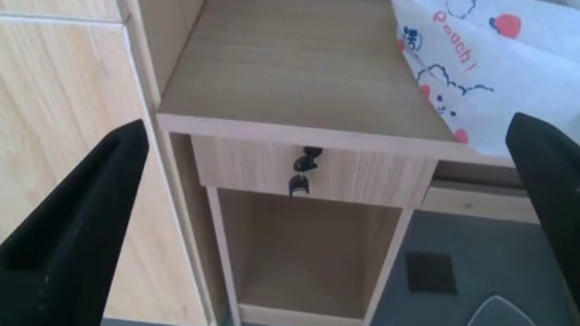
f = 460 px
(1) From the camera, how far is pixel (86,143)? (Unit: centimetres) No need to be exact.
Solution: 54 cm
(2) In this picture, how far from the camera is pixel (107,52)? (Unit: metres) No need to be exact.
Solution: 0.44 m
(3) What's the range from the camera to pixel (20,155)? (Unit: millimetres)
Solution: 575 mm
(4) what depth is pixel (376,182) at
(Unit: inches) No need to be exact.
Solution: 22 in
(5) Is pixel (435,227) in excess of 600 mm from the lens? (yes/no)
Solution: yes
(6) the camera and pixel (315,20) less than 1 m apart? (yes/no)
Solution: yes
